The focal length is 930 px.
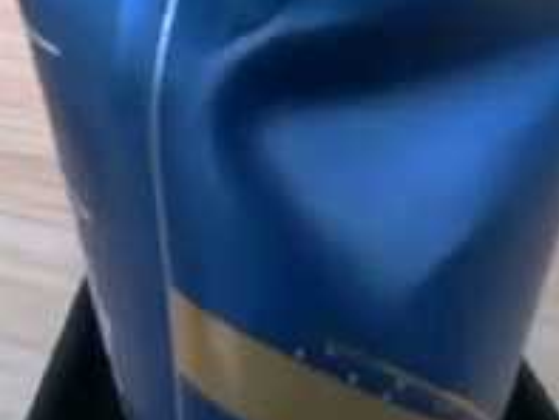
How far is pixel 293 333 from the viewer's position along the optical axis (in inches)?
2.23

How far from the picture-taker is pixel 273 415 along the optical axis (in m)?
0.059

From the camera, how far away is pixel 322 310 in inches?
2.21

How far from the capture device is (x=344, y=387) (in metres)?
0.059

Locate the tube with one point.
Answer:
(319, 146)

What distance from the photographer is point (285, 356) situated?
0.188 feet

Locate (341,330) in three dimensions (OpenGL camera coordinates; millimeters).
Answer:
(4, -7, -57)

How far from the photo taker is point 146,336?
0.198ft

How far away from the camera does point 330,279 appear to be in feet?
0.182

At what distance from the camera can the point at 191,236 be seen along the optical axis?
55 millimetres
